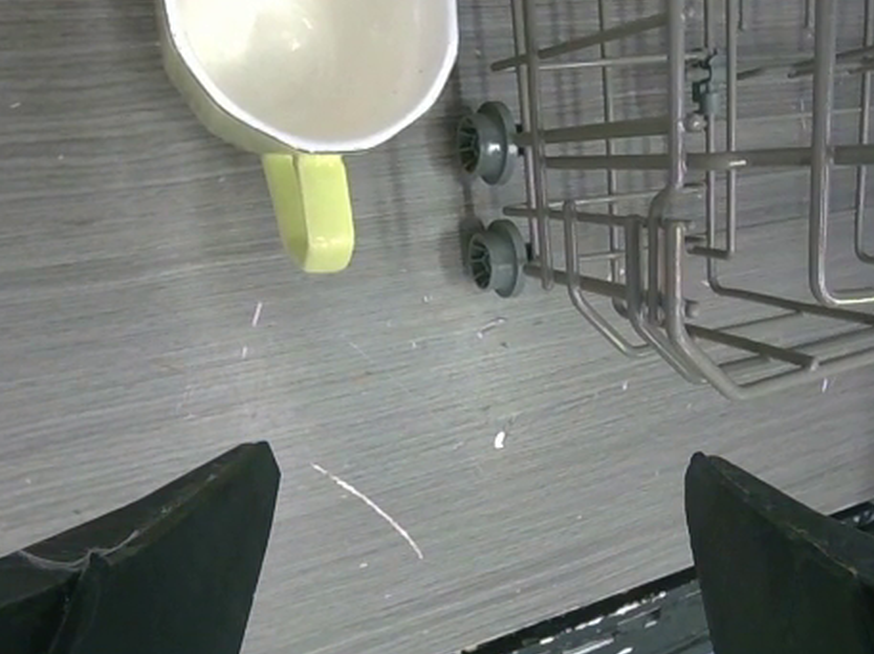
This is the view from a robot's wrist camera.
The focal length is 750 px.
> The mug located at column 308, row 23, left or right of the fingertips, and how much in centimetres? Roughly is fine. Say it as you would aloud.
seven centimetres to the left
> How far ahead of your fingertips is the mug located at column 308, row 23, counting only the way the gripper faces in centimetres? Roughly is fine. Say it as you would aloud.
twenty-one centimetres
